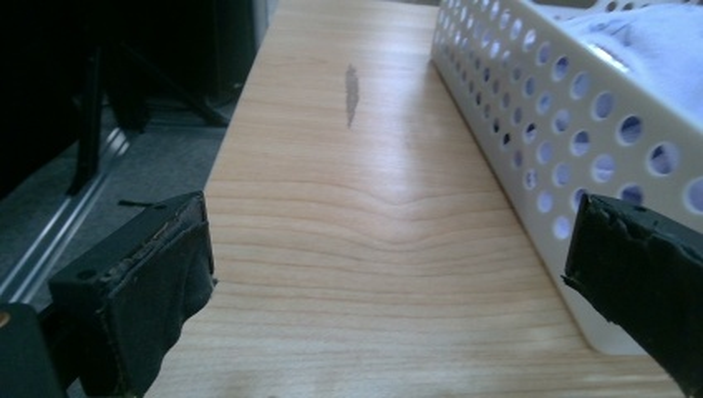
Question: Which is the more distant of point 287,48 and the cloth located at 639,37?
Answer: point 287,48

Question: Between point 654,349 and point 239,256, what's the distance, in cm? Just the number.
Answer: 12.8

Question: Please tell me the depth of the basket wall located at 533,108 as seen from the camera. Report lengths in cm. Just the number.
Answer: 16.4

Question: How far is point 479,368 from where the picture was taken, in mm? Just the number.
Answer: 122

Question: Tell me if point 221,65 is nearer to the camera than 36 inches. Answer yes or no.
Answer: No.

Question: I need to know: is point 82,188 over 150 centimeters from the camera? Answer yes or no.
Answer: No.

